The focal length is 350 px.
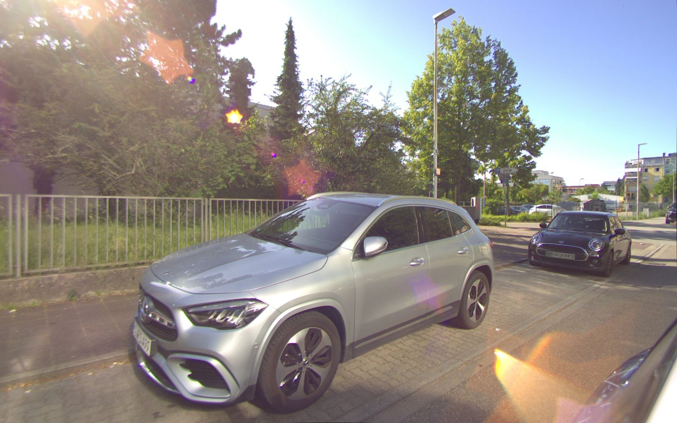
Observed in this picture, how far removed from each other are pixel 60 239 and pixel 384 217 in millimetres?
5173

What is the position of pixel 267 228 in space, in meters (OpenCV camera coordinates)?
(-0.76, 0.23, 4.02)

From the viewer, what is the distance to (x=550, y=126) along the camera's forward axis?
1114 inches

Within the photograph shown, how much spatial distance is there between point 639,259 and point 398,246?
1041 cm

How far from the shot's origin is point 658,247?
12852 millimetres

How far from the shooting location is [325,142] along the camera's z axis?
42.1 ft

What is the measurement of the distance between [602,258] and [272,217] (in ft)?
25.7

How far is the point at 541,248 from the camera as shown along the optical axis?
859cm

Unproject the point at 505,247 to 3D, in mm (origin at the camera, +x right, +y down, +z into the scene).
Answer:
(5667, 1281, 11556)

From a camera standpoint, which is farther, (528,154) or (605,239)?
(528,154)

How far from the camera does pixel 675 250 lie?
479 inches

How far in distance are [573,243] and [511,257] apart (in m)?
1.79

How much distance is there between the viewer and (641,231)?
1803 cm

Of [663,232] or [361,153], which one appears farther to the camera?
[663,232]

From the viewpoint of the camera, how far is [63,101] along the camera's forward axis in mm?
7322

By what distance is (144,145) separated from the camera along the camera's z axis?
8.53 meters

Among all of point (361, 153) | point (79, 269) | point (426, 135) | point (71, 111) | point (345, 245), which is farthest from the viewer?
point (426, 135)

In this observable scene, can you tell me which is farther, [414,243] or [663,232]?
[663,232]

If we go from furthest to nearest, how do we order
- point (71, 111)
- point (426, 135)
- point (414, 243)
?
point (426, 135)
point (71, 111)
point (414, 243)

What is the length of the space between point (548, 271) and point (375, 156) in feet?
23.3

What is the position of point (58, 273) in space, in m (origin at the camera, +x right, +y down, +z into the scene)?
(-3.82, 0.88, 4.85)

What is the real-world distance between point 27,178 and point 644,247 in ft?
88.0

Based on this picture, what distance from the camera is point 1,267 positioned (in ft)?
15.7
